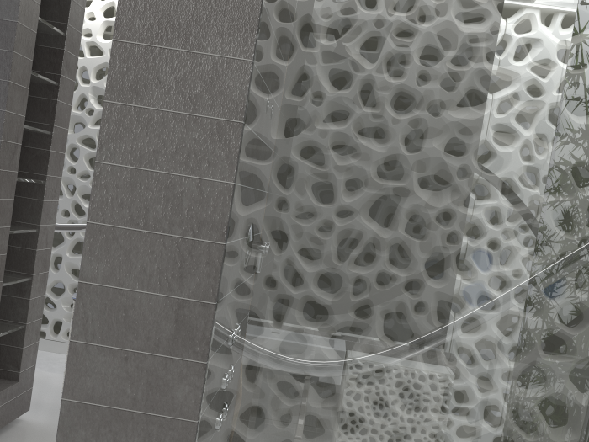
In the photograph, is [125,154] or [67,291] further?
[67,291]

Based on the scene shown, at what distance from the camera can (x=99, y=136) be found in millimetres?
1644

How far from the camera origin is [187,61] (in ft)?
5.35

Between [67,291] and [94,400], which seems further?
[67,291]

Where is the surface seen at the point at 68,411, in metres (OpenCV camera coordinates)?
(-0.50, 0.42, 1.66)

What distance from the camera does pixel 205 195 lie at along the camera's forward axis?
1.63 meters

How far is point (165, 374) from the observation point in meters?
1.64

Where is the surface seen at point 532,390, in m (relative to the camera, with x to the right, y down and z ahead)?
(0.52, 0.37, 1.60)

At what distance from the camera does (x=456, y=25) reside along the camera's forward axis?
5.25ft

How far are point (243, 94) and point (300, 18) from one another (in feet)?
0.67

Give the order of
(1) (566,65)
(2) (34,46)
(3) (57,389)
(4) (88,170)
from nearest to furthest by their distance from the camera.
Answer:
(1) (566,65) < (2) (34,46) < (3) (57,389) < (4) (88,170)

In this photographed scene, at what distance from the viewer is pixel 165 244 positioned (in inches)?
64.5

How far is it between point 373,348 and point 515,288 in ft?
1.09

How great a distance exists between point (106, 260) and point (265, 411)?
0.48 metres

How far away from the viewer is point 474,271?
1.60m

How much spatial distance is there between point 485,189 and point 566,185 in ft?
0.56

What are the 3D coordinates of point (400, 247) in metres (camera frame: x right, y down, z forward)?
(0.23, 0.06, 1.61)

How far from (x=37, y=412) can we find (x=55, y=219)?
1.16m

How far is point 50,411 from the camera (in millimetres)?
4405

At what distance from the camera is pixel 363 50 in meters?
1.61

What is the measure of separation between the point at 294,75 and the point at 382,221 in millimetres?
368

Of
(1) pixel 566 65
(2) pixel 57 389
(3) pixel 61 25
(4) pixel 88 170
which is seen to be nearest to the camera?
(1) pixel 566 65

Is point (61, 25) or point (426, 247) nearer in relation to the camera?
point (426, 247)
